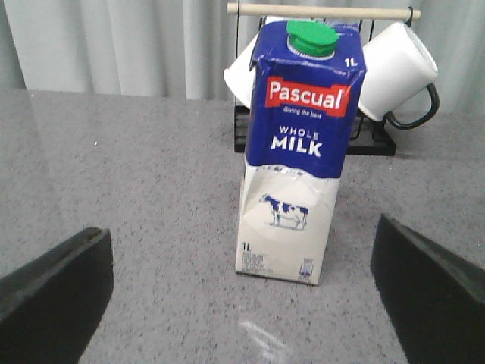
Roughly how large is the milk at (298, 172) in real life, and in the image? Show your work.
Real span ≈ 20.5 cm
Opposite edges: (290, 279), (311, 25)
Span in pixels = sqrt((311 - 290)^2 + (279 - 25)^2) = 255 px
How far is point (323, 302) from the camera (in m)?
0.312
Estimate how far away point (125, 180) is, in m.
0.452
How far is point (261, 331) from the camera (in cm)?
28.7
